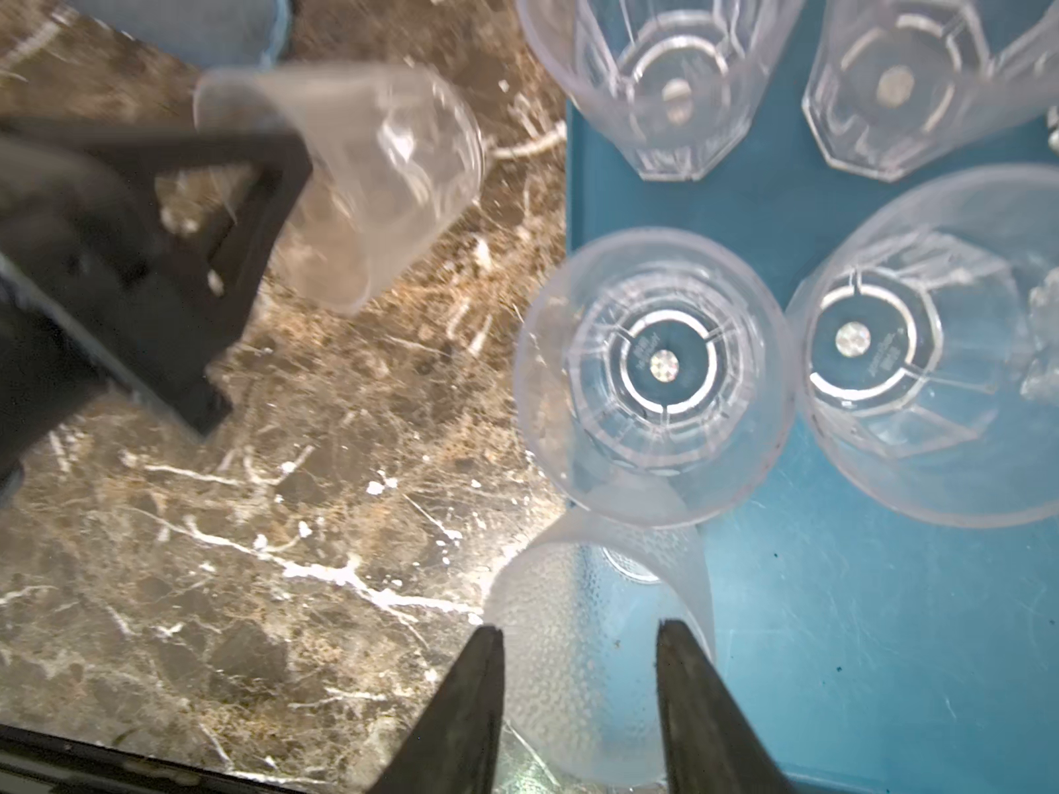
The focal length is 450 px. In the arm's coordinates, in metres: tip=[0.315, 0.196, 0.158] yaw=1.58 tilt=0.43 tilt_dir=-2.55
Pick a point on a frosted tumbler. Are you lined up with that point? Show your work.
Frosted tumbler: at (663, 67)
Going straight down, the gripper lands at: (648, 471)
Offset right in the image: about 0.005 m
Offset up in the image: about 0.174 m
Image right, in the arm's axes = (cos(yaw), sin(yaw)) = (cos(1.58), sin(1.58)) = (-0.009, 1.000)
Image up, in the arm's axes = (-sin(yaw), cos(yaw)) = (-1.000, -0.009)
Move = offset right * image right + offset up * image up = 0.005 * (-0.009, 1.000) + 0.174 * (-1.000, -0.009) = (-0.174, 0.003) m
Target = tip + move = (0.315, 0.196) + (-0.174, 0.003) = (0.141, 0.199) m
Distance to move = sqrt((-0.174)^2 + 0.003^2) = 0.174 m
Lined up (within 0.02 m)? 0.174 >= 0.02, so no
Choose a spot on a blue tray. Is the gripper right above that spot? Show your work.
Blue tray: at (932, 657)
Going straight down, the gripper lands at: (648, 471)
Offset right in the image: about 0.132 m
Offset up in the image: about -0.075 m
Image right, in the arm's axes = (cos(yaw), sin(yaw)) = (cos(1.58), sin(1.58)) = (-0.009, 1.000)
Image up, in the arm's axes = (-sin(yaw), cos(yaw)) = (-1.000, -0.009)
Move = offset right * image right + offset up * image up = 0.132 * (-0.009, 1.000) + (-0.075) * (-1.000, -0.009) = (0.074, 0.133) m
Target = tip + move = (0.315, 0.196) + (0.074, 0.133) = (0.389, 0.329) m
Distance to move = sqrt(0.074^2 + 0.133^2) = 0.152 m
Lined up (within 0.02 m)? 0.152 >= 0.02, so no
